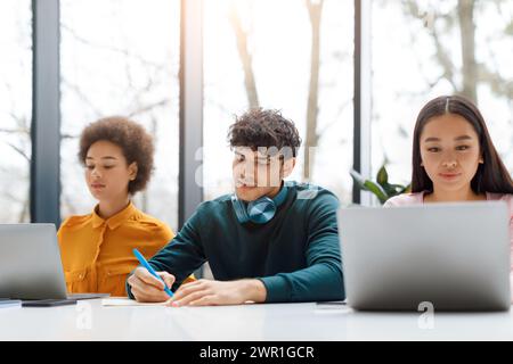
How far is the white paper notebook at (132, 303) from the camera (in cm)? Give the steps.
Edge pixels: (101, 303), (162, 303)
True span ≈ 15.2 cm
Span in pixels = 162 − 101 = 61 px
Focal length ≈ 740 px
Depth = focal length × true span / span in pixels = 740 × 15.2 / 61 = 184.4 cm
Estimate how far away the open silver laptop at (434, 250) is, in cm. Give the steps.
Edge pixels: (341, 260), (509, 255)
True span ≈ 29.9 cm
Span in pixels = √((509 − 341)² + (260 − 255)²) = 168 px
Depth = focal length × true span / span in pixels = 740 × 29.9 / 168 = 131.7 cm
